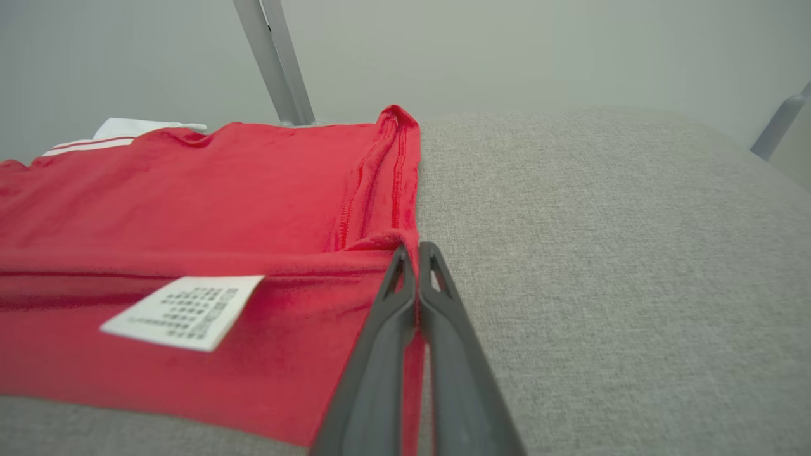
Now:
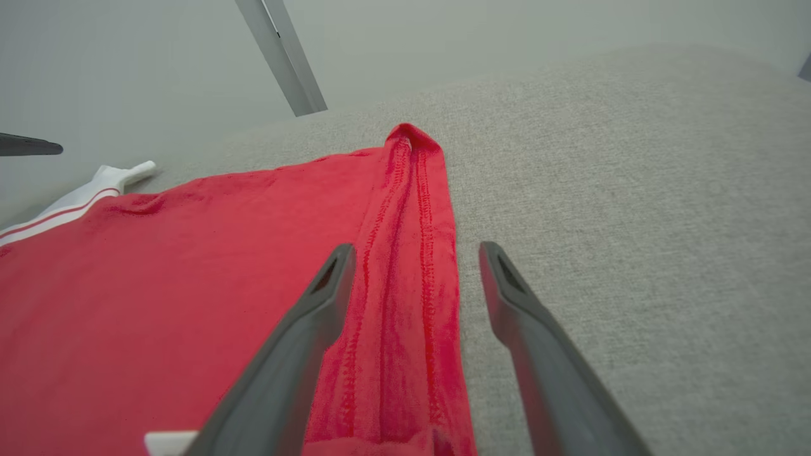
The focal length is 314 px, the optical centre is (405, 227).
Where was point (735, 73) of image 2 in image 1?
[707, 148]
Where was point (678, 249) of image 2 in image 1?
[645, 327]
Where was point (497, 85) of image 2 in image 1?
[487, 128]
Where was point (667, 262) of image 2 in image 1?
[635, 340]
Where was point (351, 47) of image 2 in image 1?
[345, 60]
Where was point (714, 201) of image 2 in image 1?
[680, 280]
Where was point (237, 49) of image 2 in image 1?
[227, 45]
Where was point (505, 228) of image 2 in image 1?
[486, 286]
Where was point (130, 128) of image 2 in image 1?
[100, 109]
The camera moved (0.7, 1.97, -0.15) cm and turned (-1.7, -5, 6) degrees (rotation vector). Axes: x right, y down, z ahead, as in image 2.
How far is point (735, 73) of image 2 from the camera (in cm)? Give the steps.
Same point in image 1: (707, 148)
Lens distortion: too large to triangulate
Depth by eye ~ 22.2 cm
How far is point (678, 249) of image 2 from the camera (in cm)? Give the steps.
Same point in image 1: (645, 327)
Lens distortion: small
Without the rotation = (645, 327) rotated by (1.7, 5, -6) degrees = (699, 295)
Parallax in y = 295 - 249 = 46 px
Pixels from centre = 295 - 227 = 68 px
Depth = (focal length * move down - pixels from centre * move ahead) / parallax = (314 * 1.97 - 68 * (-0.15)) / 46 = (618.58 - (-10.2)) / 46 = 628.78 / 46 = 13.7 cm
